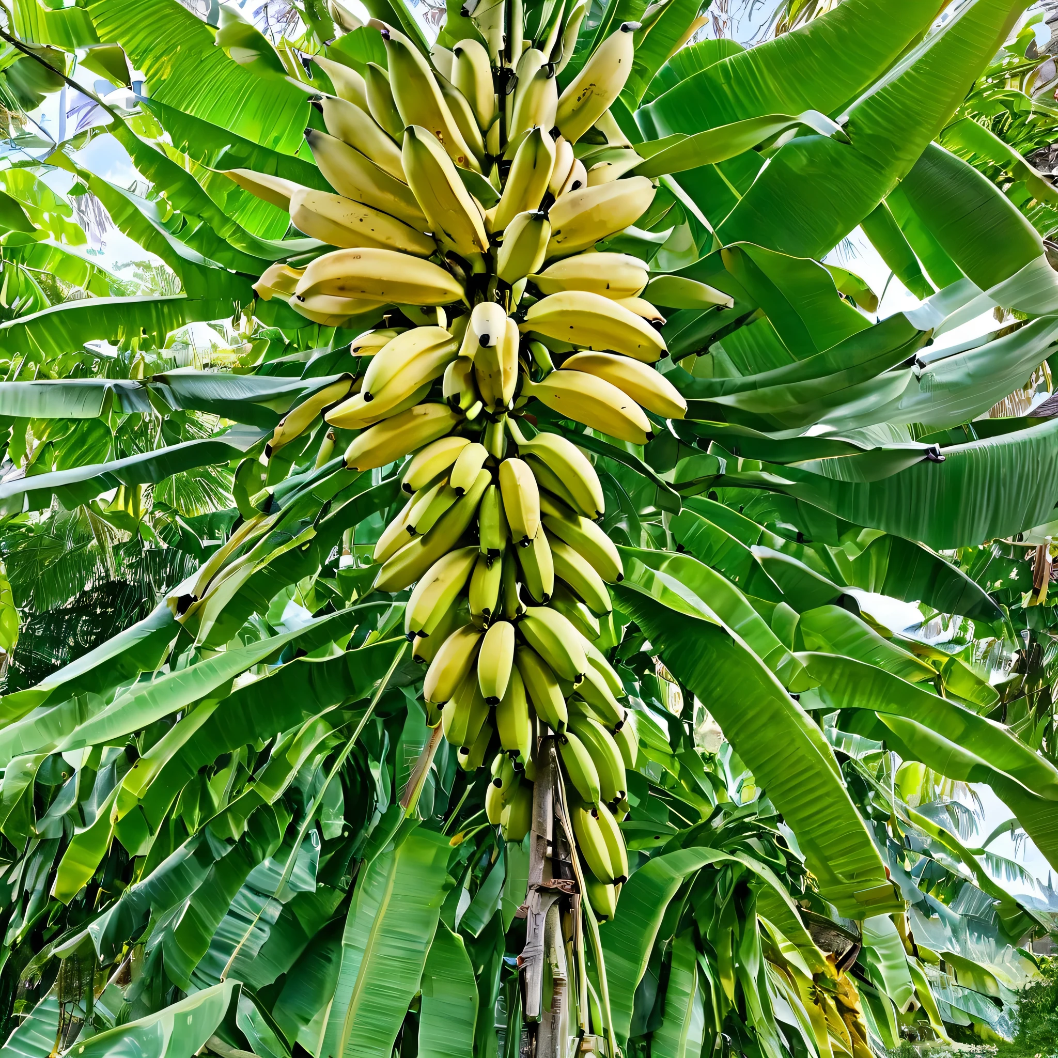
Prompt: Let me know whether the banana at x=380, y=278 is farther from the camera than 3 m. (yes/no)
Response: no

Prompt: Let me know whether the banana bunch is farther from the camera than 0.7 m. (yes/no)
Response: yes

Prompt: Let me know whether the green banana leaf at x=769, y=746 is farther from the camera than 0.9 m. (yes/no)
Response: yes

